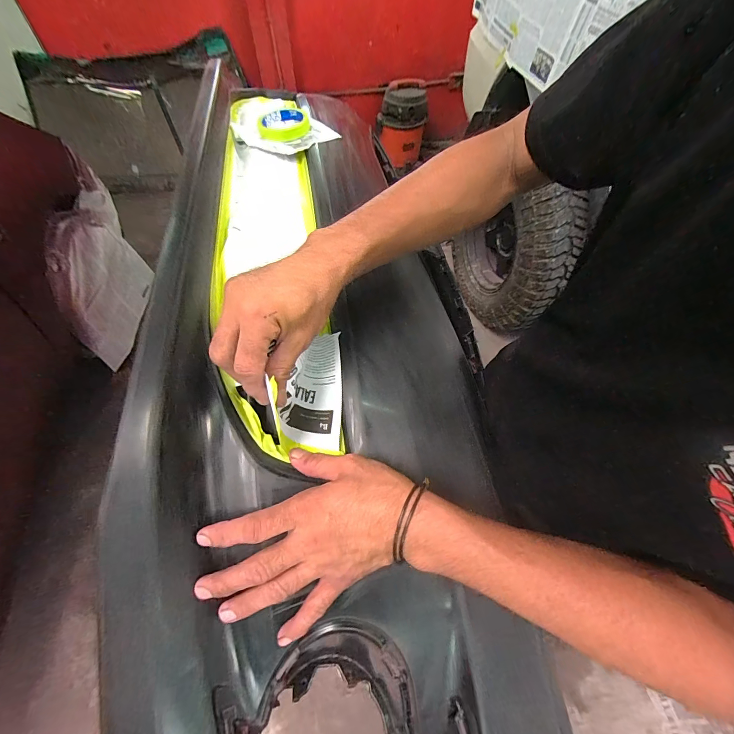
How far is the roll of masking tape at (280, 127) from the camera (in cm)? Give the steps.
Opposite edges: (259, 132), (309, 120)
True size ≈ 10.0 cm
Size in the image = sqrt((309 - 259)^2 + (132 - 120)^2) = 51 px
Focal length ≈ 340 px
Distance from the camera = focal length * true size / size in the image = 340 * 10.0 / 51 = 66.7 cm
